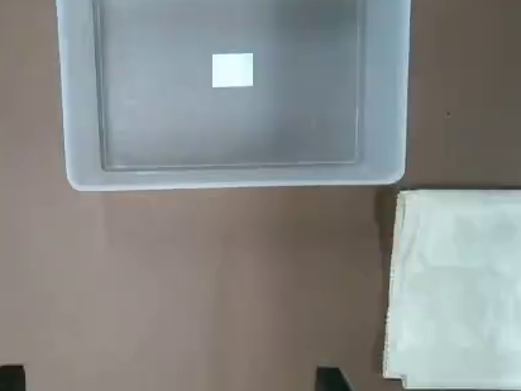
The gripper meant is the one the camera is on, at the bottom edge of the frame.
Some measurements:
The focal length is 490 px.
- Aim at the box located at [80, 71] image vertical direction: up
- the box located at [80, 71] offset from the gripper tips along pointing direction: 36.1 centimeters
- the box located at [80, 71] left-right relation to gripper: left
